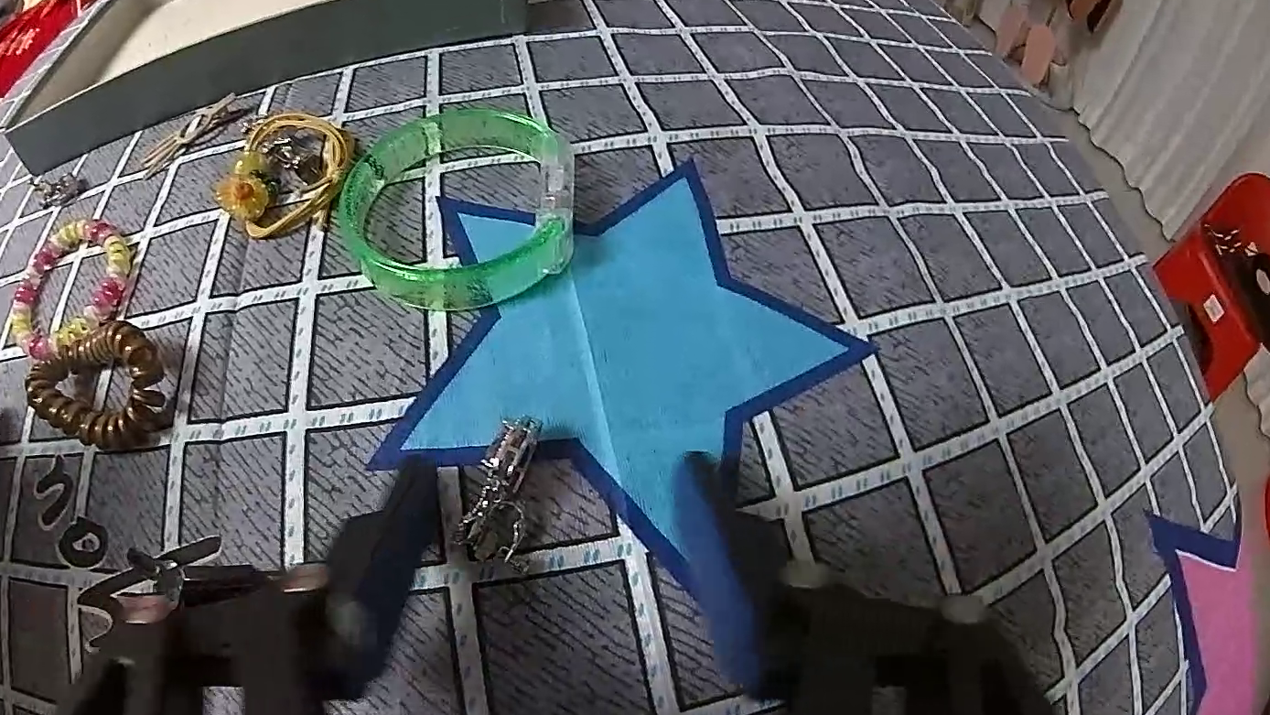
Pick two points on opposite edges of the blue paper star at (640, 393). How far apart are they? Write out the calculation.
Real size: about 7.3 cm
Edges: (513, 299), (733, 463)
Apparent size = sqrt((733 - 513)^2 + (463 - 299)^2) = 274 px
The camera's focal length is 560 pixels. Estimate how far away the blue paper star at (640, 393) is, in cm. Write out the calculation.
Depth = focal length * real size / apparent size = 560 * 7.3 / 274 = 14.9 cm
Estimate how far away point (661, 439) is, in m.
0.133
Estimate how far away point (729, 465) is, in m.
0.129
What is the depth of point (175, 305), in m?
0.158
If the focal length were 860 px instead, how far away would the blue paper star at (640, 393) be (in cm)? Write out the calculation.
Depth = focal length * real size / apparent size = 860 * 7.3 / 274 = 22.9 cm
